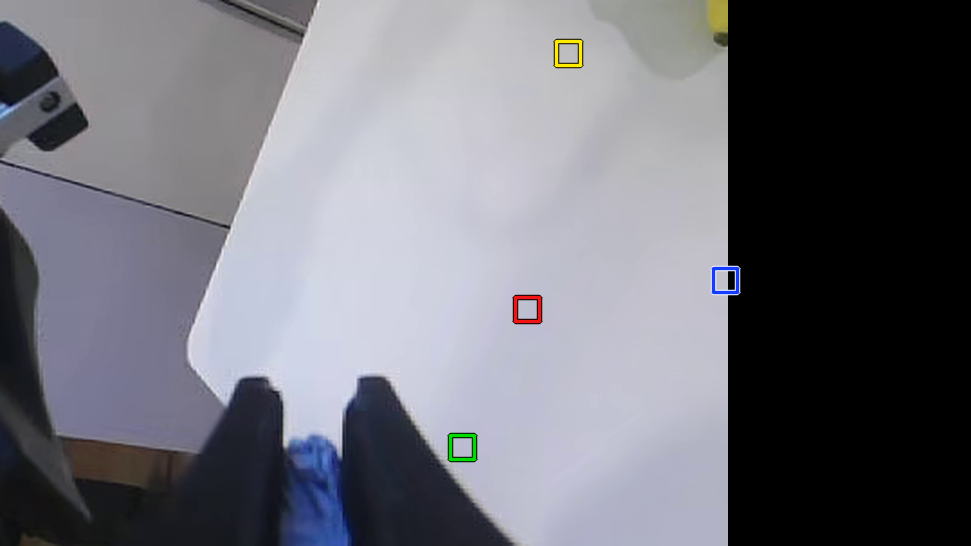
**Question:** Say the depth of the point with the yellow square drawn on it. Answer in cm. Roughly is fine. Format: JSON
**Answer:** {"answer_cm": 57}

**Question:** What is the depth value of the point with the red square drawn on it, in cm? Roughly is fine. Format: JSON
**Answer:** {"answer_cm": 55}

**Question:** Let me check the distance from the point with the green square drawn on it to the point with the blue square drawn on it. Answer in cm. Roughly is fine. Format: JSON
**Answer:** {"answer_cm": 20}

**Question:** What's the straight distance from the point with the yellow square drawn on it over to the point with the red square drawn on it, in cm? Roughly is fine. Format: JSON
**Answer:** {"answer_cm": 17}

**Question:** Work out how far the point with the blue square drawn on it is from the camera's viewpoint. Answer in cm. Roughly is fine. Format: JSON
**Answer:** {"answer_cm": 45}

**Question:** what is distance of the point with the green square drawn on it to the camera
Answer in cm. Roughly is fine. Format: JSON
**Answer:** {"answer_cm": 57}

